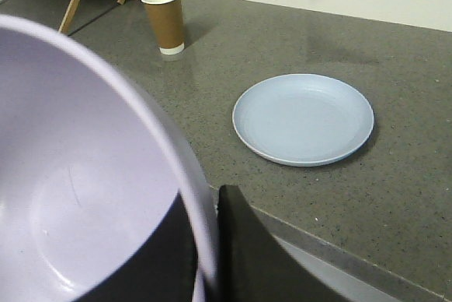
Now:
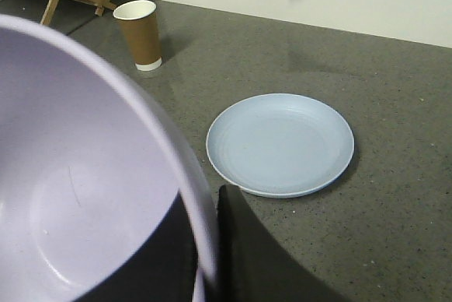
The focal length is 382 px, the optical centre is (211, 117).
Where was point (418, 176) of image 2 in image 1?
[434, 148]
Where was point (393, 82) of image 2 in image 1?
[409, 65]
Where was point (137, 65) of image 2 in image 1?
[162, 49]
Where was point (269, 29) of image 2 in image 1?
[287, 16]
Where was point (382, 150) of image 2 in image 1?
[400, 126]
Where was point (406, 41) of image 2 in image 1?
[421, 28]
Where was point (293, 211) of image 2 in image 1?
[317, 179]
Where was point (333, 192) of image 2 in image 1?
[354, 162]
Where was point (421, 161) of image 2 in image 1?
[437, 135]
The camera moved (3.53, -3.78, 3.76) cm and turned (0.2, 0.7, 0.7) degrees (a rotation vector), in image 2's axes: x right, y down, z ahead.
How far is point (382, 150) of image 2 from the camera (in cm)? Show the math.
Match in image 1: (400, 126)
Lens distortion: small
With the camera's turn undone = (400, 126) rotated by (-0.2, -0.7, -0.7) degrees = (394, 125)
Disparity in y = 125 - 150 = -25 px
Pixels from centre = 125 - 117 = 8 px
Depth = (focal length * move down - pixels from centre * move ahead) / disparity = (382 * (-3.78) - 8 * 3.76) / (-25) = (-1443.96 - 30.08) / (-25) = -1474.04 / (-25) = 59.0 cm
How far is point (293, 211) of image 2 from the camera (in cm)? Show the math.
Match in image 1: (317, 179)
Lens distortion: small
With the camera's turn undone = (317, 179) rotated by (-0.2, -0.7, -0.7) degrees = (313, 179)
Disparity in y = 179 - 211 = -32 px
Pixels from centre = 179 - 117 = 62 px
Depth = (focal length * move down - pixels from centre * move ahead) / disparity = (382 * (-3.78) - 62 * 3.76) / (-32) = (-1443.96 - 233.12) / (-32) = -1677.08 / (-32) = 52.4 cm
